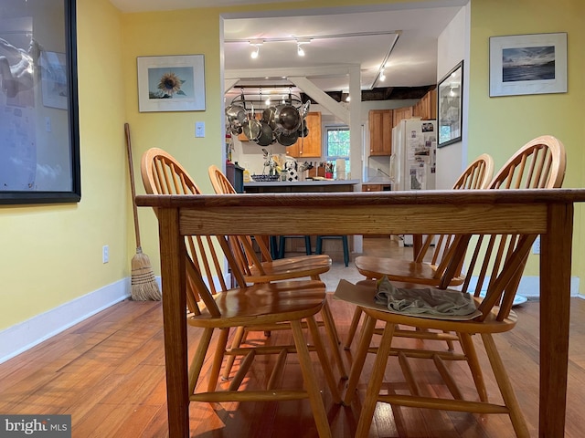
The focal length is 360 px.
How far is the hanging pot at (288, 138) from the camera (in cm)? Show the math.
Opposite edges: (276, 138), (298, 137)
True size ~ 33.1 cm
Size in the image = sqrt((298 - 276)**2 + (138 - 137)**2) = 22 px
Distance from the camera = focal length * true size / size in the image = 360 * 33.1 / 22 = 541.6 cm
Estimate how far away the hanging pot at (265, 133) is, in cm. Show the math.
Opposite edges: (264, 121), (264, 146)
True size ~ 37.0 cm
Size in the image = 146 - 121 = 25 px
Distance from the camera = focal length * true size / size in the image = 360 * 37.0 / 25 = 532.8 cm
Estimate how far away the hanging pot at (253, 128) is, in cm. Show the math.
Opposite edges: (252, 118), (252, 141)
True size ~ 31.9 cm
Size in the image = 141 - 118 = 23 px
Distance from the camera = focal length * true size / size in the image = 360 * 31.9 / 23 = 499.3 cm
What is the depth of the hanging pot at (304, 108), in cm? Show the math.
Opposite edges: (309, 100), (301, 118)
True size ~ 27.4 cm
Size in the image = sqrt((309 - 301)**2 + (118 - 100)**2) = 20 px
Distance from the camera = focal length * true size / size in the image = 360 * 27.4 / 20 = 493.2 cm
